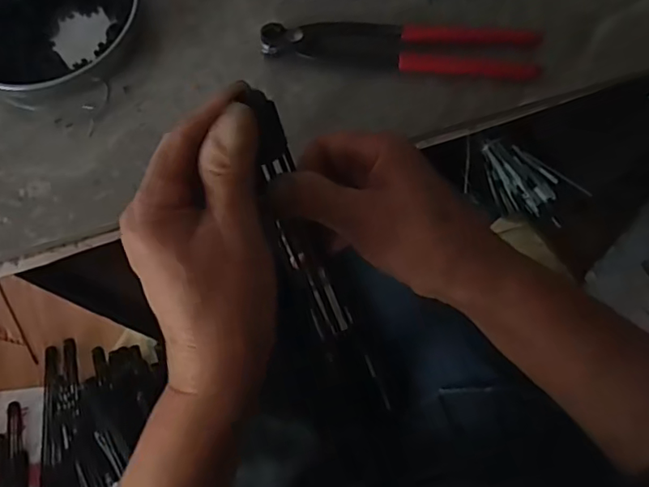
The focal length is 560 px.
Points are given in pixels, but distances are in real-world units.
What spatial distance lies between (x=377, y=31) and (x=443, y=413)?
0.324 metres

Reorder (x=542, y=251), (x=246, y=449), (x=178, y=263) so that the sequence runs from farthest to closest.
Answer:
1. (x=542, y=251)
2. (x=246, y=449)
3. (x=178, y=263)

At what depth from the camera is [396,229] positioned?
26.4 cm

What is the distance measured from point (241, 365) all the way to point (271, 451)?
0.257 m

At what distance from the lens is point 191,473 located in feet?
0.775

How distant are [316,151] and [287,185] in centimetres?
3.3

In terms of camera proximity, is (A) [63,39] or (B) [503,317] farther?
(A) [63,39]

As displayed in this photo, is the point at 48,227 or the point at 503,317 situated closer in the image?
the point at 503,317

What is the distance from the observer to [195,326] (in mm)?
228

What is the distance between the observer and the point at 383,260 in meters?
0.277

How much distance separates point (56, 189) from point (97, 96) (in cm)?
7.5

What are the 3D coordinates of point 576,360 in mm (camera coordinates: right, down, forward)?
(126, 58, 288)

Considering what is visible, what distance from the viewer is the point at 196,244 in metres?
0.229

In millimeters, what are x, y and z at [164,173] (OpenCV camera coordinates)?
(-69, -30, 236)

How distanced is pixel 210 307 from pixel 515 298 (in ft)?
0.474

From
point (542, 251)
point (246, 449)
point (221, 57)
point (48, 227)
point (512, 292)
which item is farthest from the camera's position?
point (542, 251)

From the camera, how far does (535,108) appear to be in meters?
0.415

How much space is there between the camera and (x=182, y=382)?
23.8 centimetres

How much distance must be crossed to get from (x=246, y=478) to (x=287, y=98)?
300 millimetres

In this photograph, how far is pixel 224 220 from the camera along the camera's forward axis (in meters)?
0.233

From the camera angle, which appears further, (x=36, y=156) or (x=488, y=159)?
(x=488, y=159)

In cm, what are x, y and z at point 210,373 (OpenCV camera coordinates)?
(-4.8, 5.4, 23.3)

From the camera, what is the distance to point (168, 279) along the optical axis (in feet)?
0.753
